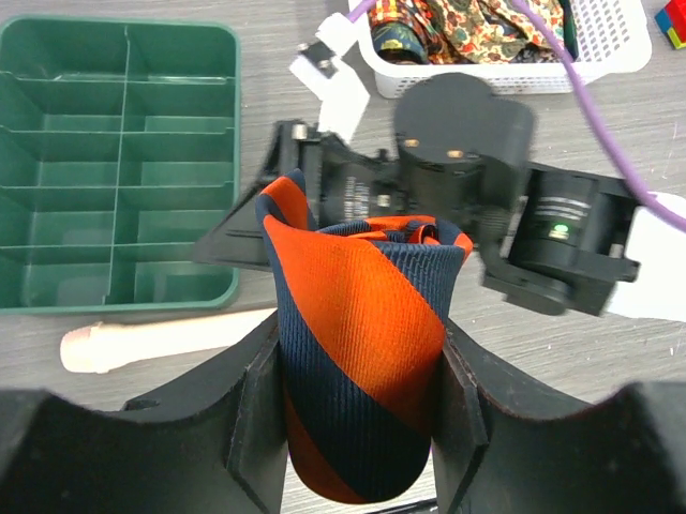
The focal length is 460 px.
(1) How far away does pixel <287, 231> sit from the point where this was shot in cm?
Solution: Estimated at 10.5 cm.
(2) What's the range from the camera to pixel <628, 375> in cm?
Solution: Roughly 52.6 cm.
(3) Any idea how far pixel <168, 399> is from pixel <161, 160> in cm?
Solution: About 51.3 cm, straight-line.
(4) How far is pixel <161, 160> from me, looking through this camera in cm?
Solution: 53.7 cm from the camera.
(5) From the camera's viewpoint, is pixel <206, 318> closer in than pixel <304, 471>? True or false?
Solution: false
(6) How much distance separates the camera from pixel <14, 36> in cm?
Solution: Approximately 49.2 cm.
(7) Compute the depth of pixel <168, 399> in camera coordinates. Give it in cm.
Solution: Estimated at 7.5 cm.
